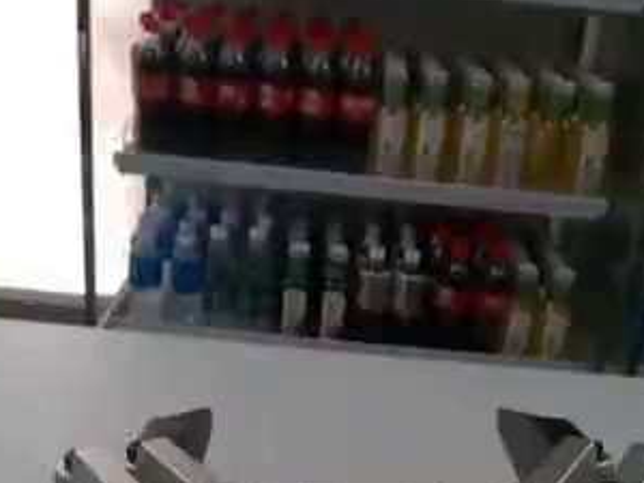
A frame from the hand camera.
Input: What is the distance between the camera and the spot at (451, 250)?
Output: 1.33 metres
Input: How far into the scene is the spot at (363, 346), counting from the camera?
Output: 1.35 metres
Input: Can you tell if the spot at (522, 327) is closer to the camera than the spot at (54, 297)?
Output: Yes
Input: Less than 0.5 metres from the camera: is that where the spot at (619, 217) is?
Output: No
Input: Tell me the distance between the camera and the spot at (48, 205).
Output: 1.97 metres
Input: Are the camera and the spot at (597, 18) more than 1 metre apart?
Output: Yes
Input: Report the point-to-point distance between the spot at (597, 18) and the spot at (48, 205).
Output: 1.48 metres
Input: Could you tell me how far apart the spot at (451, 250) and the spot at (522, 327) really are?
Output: 0.20 metres
